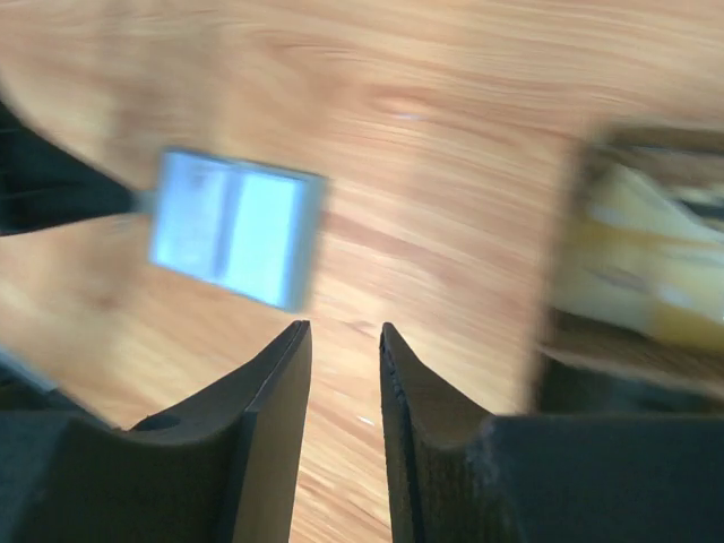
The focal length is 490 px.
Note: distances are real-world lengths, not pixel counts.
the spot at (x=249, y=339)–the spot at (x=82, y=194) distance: 6.4 in
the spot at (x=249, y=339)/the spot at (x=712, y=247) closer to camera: The spot at (x=712, y=247)
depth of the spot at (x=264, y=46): 14.4 in
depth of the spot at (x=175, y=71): 15.8 in
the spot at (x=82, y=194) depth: 12.6 in
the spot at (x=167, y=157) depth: 15.9 in
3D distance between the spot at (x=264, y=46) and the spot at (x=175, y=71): 3.5 in
